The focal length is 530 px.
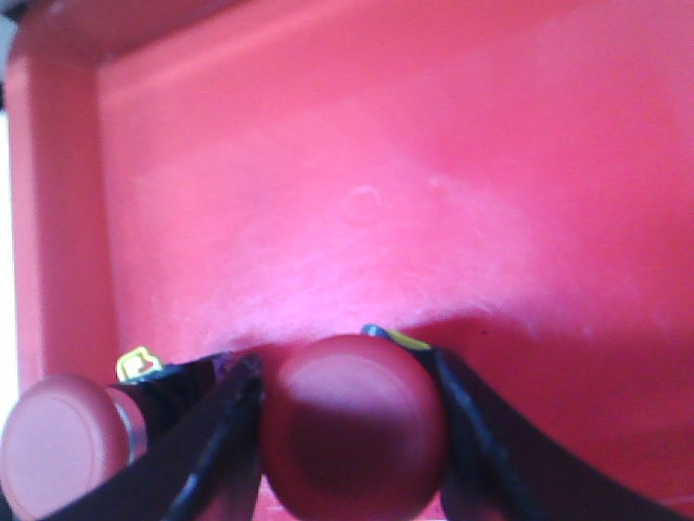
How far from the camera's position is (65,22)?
0.224m

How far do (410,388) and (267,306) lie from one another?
11.7cm

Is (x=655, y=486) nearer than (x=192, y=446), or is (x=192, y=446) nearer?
(x=192, y=446)

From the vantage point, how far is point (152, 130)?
0.758ft

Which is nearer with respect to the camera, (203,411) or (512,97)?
(203,411)

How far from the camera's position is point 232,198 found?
21.2 centimetres

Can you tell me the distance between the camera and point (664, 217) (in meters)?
0.158

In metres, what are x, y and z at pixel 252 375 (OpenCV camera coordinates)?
(-0.017, 0.023, 0.098)

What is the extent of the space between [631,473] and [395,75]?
0.484 ft

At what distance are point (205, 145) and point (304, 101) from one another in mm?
46

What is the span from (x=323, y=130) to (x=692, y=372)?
0.141 metres

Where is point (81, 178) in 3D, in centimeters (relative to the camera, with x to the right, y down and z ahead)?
(-11.2, -3.0, 23.0)

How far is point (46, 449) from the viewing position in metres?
0.128

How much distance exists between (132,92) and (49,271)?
0.281 ft

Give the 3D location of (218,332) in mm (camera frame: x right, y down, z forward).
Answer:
(-48, 32, 204)

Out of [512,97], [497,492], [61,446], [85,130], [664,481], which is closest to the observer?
[497,492]

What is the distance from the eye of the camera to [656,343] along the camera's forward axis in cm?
15.4

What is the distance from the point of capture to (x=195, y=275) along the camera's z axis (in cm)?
21.2

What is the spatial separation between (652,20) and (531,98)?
0.042 metres

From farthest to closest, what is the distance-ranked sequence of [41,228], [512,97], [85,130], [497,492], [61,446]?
[85,130]
[41,228]
[512,97]
[61,446]
[497,492]

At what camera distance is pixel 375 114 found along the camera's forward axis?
0.196 meters

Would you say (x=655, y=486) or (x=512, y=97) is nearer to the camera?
(x=655, y=486)

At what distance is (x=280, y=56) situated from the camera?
21.4 cm
